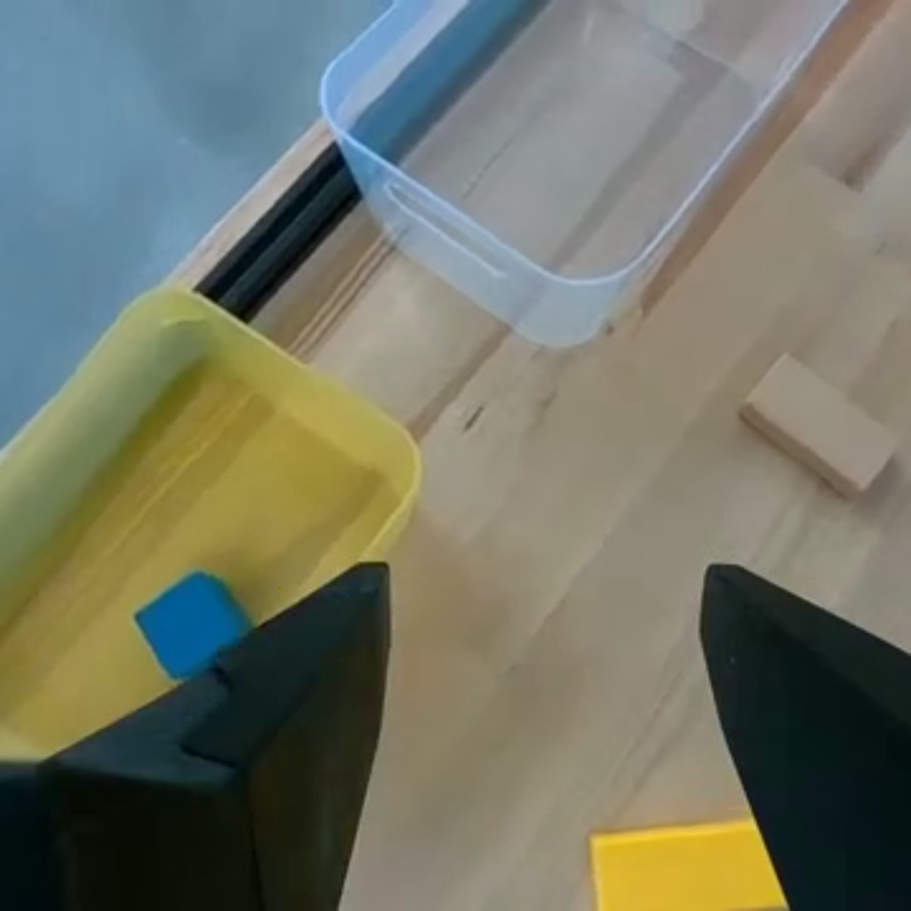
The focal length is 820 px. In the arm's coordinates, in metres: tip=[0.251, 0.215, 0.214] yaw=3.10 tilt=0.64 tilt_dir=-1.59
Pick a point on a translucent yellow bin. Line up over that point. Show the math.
Translucent yellow bin: pixel (153, 545)
Where the gripper would land: (525, 677)
Offset right in the image ≈ -0.153 m
Offset up in the image ≈ 0.054 m
Image right, in the arm's axes = (cos(yaw), sin(yaw)) = (cos(3.10), sin(3.10)) = (-0.999, 0.042)
Image up, in the arm's axes = (-sin(yaw), cos(yaw)) = (-0.042, -0.999)
Move = offset right × image right + offset up × image up = -0.153 × (-0.999, 0.042) + 0.054 × (-0.042, -0.999) = (0.151, -0.060) m
Target = tip + move = (0.251, 0.215) + (0.151, -0.060) = (0.402, 0.155) m
Length of the move = √(0.151² + (-0.060)²) = 0.162 m
Lined up before moving (within 0.02 m)? 0.162 ≥ 0.02, so no
